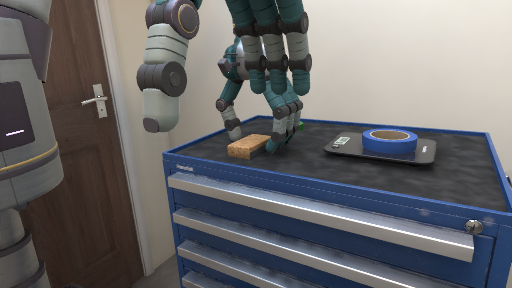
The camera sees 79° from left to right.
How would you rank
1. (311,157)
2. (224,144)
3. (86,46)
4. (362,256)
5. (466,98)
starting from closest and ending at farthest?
(362,256), (311,157), (224,144), (466,98), (86,46)

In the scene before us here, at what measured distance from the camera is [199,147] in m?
0.813

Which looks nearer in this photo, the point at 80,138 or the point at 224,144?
the point at 224,144

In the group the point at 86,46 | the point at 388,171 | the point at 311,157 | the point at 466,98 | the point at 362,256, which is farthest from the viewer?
the point at 86,46

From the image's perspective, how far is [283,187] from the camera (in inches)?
23.52

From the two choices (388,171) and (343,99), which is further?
(343,99)

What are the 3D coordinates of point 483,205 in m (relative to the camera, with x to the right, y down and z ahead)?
(0.340, 0.092, 0.466)

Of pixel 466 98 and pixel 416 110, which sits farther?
pixel 416 110

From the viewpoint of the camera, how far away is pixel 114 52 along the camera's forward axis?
4.684 feet

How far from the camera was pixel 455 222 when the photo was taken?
0.457 m

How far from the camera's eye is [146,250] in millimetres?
1726

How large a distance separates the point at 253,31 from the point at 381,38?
81.2cm

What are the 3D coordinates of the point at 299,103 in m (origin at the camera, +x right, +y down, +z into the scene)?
(0.101, -0.094, 0.723)

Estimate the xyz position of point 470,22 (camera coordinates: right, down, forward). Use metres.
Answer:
(0.654, -0.370, 0.950)

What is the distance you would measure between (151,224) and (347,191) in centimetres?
147.9

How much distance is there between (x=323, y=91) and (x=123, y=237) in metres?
1.229

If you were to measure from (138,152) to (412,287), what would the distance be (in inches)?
56.46

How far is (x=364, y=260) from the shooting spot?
549 millimetres

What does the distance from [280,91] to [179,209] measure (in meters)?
0.437

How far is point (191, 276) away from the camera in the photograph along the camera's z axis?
80.2 cm

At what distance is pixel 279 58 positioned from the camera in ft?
1.460

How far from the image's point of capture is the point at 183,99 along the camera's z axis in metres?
1.649

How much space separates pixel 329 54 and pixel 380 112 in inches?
11.48
